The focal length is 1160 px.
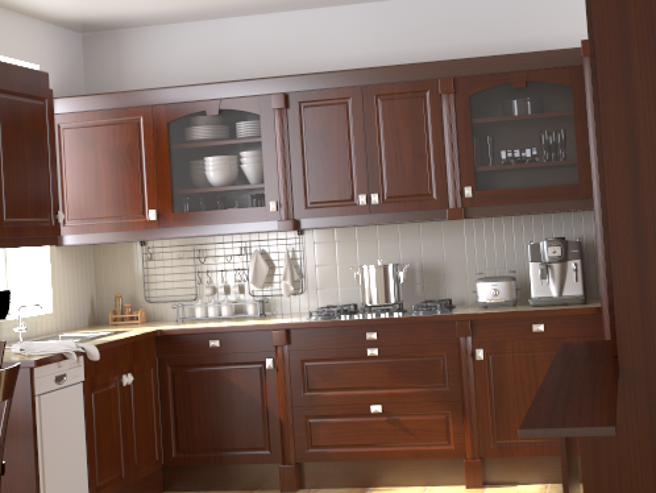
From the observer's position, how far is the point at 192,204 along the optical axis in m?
5.95

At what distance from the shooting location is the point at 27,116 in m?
5.00

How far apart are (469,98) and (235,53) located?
4.79ft

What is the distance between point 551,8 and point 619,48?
109 inches

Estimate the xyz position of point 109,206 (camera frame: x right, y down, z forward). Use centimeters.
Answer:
(-112, -21, 605)

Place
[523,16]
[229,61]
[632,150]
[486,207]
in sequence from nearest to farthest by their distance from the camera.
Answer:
[632,150]
[486,207]
[523,16]
[229,61]

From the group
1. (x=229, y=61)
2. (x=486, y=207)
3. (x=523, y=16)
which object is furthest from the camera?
(x=229, y=61)

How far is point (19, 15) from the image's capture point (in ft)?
19.4

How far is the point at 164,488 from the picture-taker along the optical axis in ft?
19.4

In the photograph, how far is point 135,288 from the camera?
6.53 metres

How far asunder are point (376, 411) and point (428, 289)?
825mm

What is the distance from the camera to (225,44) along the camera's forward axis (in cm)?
636

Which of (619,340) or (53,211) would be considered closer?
(619,340)

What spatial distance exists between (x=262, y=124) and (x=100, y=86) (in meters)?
1.22

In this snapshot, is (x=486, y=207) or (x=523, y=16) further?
(x=523, y=16)

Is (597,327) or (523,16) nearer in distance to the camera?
(597,327)

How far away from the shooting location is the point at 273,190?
5831 millimetres

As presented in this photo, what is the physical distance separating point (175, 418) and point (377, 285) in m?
1.20

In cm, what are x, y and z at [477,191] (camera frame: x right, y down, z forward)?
(72, -26, 558)

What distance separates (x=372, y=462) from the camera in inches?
222

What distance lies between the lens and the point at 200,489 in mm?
5867

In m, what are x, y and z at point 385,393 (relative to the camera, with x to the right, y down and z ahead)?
(0.28, 0.70, 5.60)

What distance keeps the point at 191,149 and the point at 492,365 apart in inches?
73.2
